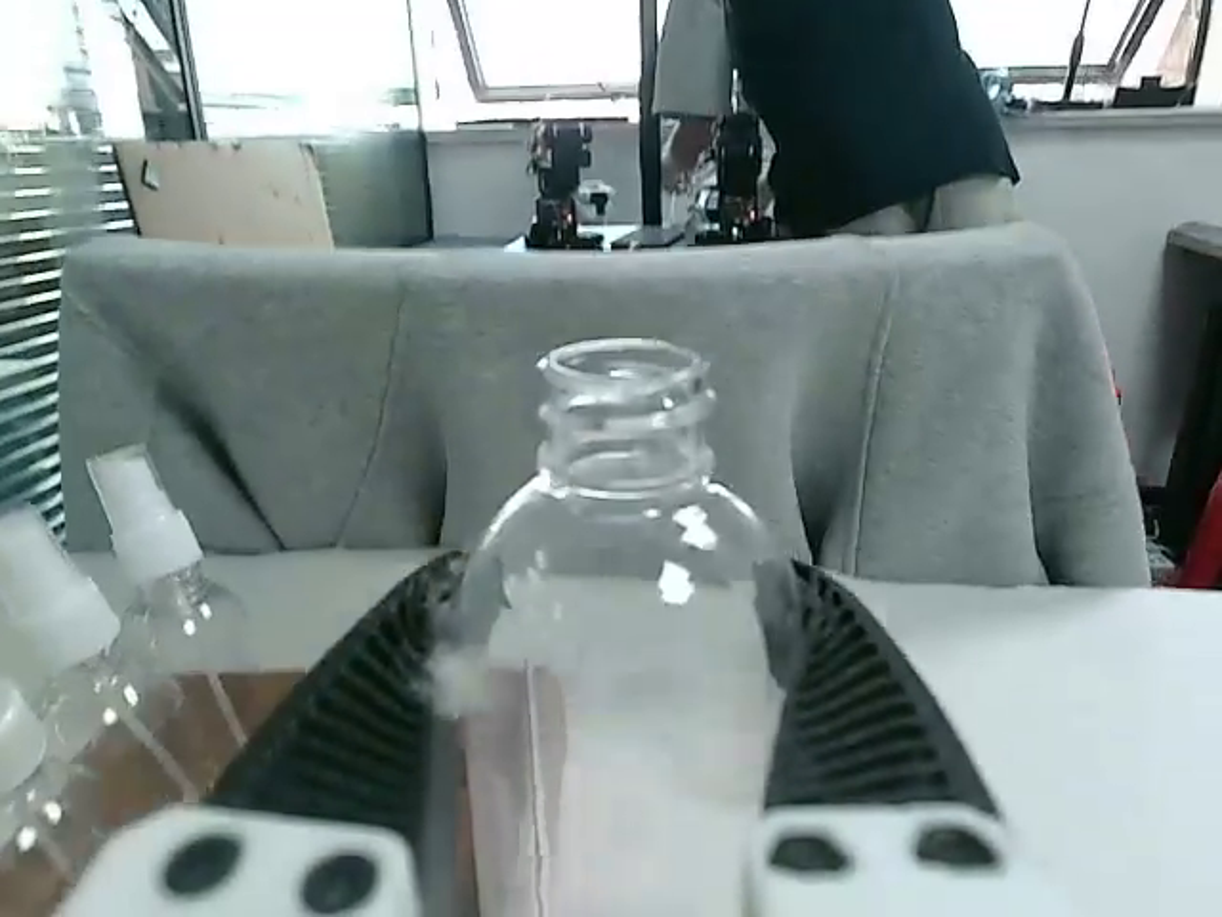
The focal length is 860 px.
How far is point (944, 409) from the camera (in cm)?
45.6
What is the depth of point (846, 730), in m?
0.091
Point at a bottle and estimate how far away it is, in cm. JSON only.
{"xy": [617, 669], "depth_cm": 9.8}
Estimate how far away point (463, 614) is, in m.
0.108
